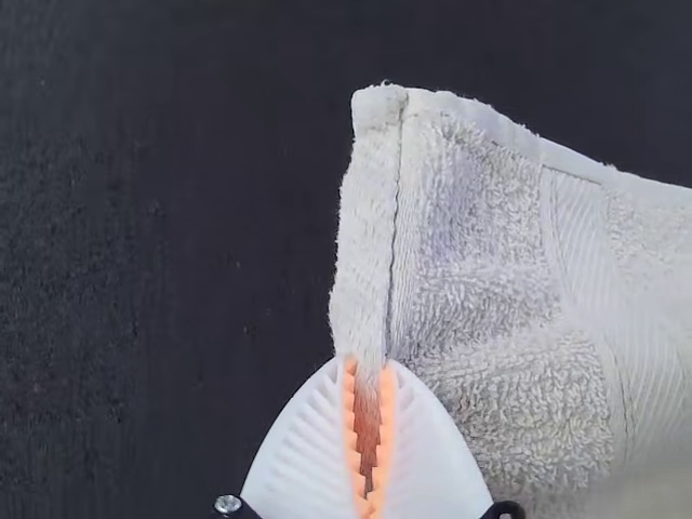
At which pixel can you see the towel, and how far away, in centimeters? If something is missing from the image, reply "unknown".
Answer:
(487, 260), 15 cm
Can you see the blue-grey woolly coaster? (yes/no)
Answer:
No
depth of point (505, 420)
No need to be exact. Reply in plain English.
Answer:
It's about 14 cm away.
